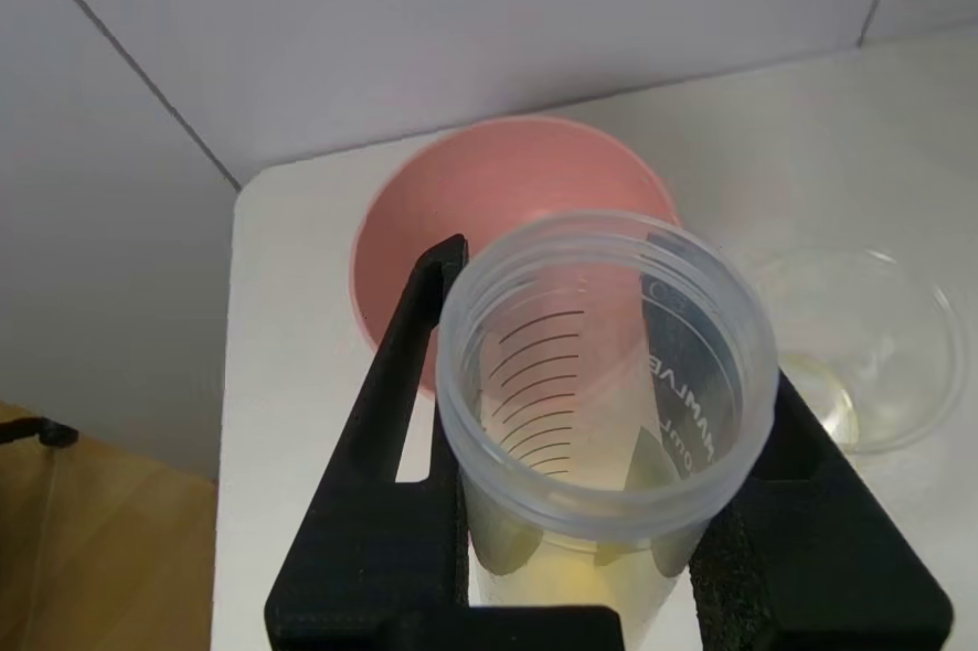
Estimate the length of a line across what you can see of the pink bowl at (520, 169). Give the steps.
Actual span ≈ 14.0 cm
Opposite edges: (352, 265), (631, 151)
Span in the image = √((631 - 352)² + (265 - 151)²) = 301 px
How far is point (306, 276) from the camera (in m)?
0.422
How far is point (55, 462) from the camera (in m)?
1.265
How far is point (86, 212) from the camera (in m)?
0.470
